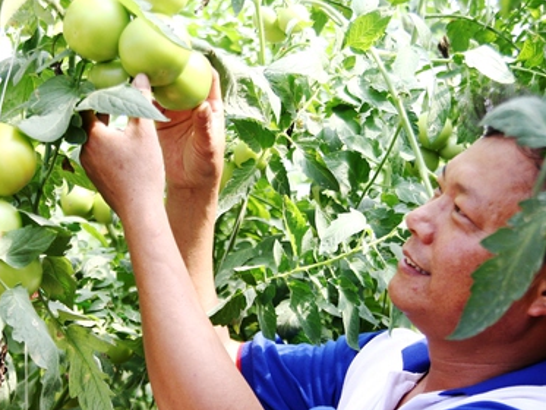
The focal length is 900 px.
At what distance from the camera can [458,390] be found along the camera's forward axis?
4.17 feet

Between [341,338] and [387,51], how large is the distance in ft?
1.61

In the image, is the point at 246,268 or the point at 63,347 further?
the point at 246,268

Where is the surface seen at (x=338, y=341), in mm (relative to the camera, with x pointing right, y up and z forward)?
(113, -236, 1560)

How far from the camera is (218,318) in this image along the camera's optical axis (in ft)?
4.56

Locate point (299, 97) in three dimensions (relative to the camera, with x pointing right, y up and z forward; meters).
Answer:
(0.04, 0.17, 1.44)

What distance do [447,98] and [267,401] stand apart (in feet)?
1.91

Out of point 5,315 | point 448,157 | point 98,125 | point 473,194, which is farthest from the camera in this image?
point 448,157

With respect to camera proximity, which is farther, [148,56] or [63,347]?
[63,347]

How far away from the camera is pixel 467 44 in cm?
178

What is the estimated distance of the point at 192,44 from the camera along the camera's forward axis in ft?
3.40

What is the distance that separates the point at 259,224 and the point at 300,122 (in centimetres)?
29

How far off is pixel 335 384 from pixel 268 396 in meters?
0.12

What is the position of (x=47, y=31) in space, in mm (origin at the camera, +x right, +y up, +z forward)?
(-356, 274, 1408)

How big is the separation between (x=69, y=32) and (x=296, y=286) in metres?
0.66

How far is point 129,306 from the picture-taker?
1.71m

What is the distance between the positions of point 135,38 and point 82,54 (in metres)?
0.07

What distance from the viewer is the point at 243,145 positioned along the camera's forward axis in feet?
4.79

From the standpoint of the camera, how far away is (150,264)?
42.5 inches

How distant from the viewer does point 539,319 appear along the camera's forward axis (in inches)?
50.5

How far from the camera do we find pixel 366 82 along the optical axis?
1.46m

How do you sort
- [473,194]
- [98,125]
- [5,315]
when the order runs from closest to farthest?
[5,315] → [98,125] → [473,194]

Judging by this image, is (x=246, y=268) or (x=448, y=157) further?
(x=448, y=157)
